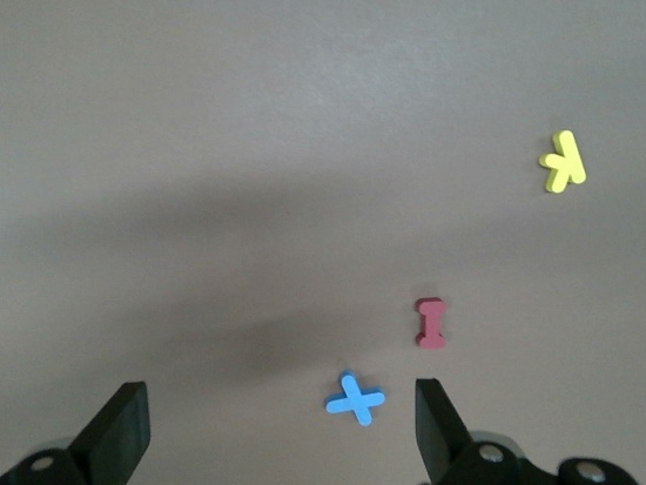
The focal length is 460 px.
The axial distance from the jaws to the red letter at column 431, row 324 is twelve centimetres.
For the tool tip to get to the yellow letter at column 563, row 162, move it sixteen centimetres to the right, eight centimetres up and eleven centimetres forward.
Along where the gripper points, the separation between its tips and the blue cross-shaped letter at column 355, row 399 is twelve centimetres.
